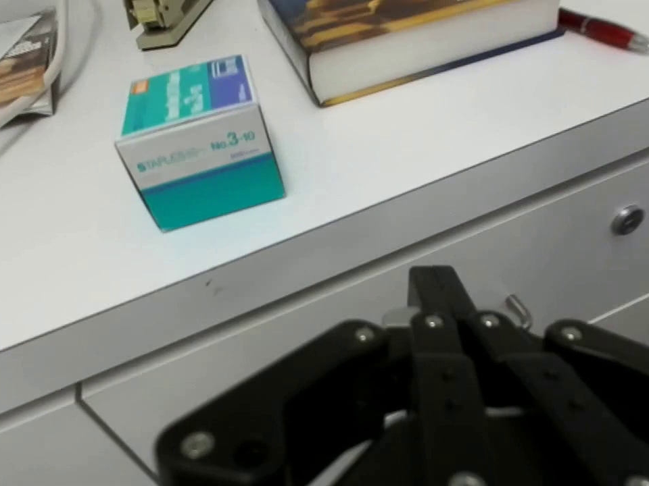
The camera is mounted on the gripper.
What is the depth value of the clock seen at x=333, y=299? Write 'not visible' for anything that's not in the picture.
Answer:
not visible
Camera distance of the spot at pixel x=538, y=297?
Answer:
36.8 cm
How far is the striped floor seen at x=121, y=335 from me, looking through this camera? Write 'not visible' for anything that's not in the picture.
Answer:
not visible
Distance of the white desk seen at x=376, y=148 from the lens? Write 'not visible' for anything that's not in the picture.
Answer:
29.7 cm
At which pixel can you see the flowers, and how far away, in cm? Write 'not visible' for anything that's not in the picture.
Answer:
not visible
